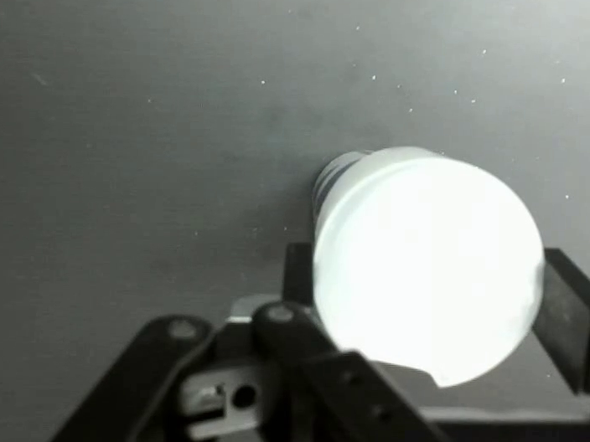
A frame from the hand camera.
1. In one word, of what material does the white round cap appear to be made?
Plastic
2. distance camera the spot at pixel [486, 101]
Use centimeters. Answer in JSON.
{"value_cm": 36.3}
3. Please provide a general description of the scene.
A black mechanical gripper extends from the bottom of the view, with its jaws on either side of a container that has a bright white, round top. The container stands against a plain grey surface scattered with small bright specks. The lighting is uneven, with the upper right area appearing brighter than the left.
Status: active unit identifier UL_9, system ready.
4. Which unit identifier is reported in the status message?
UL_9
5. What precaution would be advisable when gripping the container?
Grip it gently and keep it upright.
